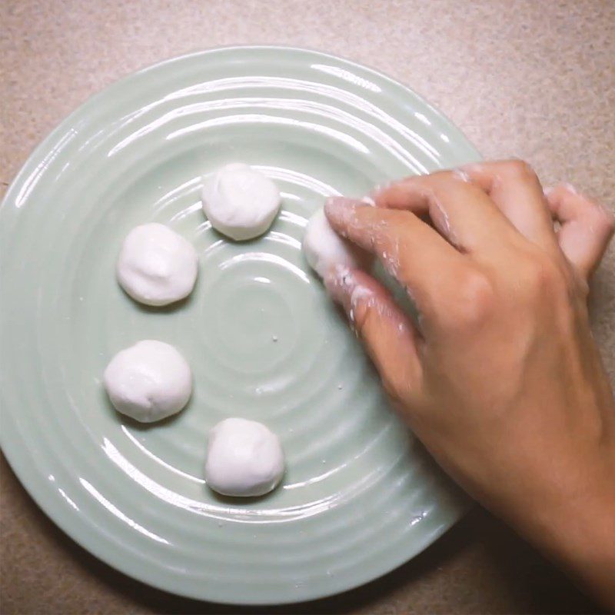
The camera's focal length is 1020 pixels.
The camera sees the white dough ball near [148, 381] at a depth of 17.1 in.
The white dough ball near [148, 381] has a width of 1.5 in.
